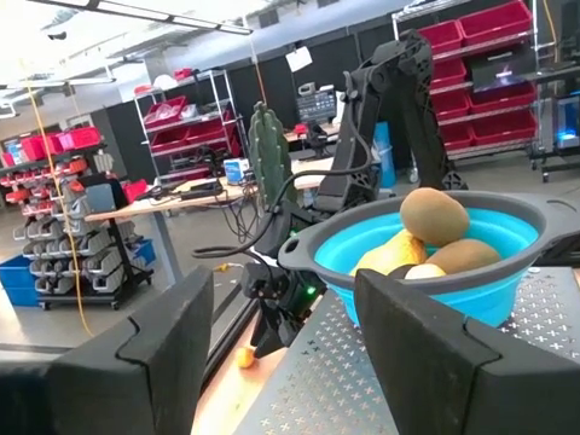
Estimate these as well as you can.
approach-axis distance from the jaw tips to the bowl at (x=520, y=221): 8 inches
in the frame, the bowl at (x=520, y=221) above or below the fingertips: above
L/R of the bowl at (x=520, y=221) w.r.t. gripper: right
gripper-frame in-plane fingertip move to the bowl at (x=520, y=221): right by 9 inches; down by 2 inches
